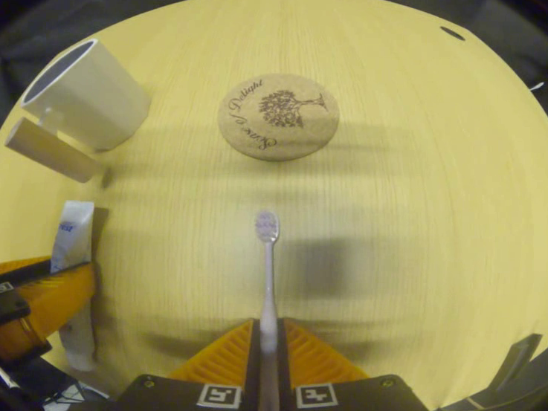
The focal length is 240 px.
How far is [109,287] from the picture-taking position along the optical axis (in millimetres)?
142

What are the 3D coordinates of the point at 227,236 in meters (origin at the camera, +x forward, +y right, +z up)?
(0.148, -0.029, -0.022)

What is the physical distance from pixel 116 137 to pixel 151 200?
7.3cm

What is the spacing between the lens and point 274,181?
0.155m

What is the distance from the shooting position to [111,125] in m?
0.144

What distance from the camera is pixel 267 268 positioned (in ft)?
0.458

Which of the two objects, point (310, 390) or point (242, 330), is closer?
point (310, 390)

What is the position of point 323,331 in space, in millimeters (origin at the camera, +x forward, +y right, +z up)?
(129, 31, -89)

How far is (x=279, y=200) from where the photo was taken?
0.152m

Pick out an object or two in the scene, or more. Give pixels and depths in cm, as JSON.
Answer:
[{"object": "coaster", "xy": [277, 115], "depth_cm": 16.4}, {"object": "toothbrush", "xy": [268, 278], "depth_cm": 13.8}]

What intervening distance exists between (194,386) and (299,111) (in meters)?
0.193

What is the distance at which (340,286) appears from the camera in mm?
136

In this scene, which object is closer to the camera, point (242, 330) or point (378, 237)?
point (242, 330)

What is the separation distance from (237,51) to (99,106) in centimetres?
14.8

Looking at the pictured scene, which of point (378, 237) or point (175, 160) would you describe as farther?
point (175, 160)

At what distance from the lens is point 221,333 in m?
0.132

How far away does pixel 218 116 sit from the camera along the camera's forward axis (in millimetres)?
168

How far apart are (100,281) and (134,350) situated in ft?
0.225
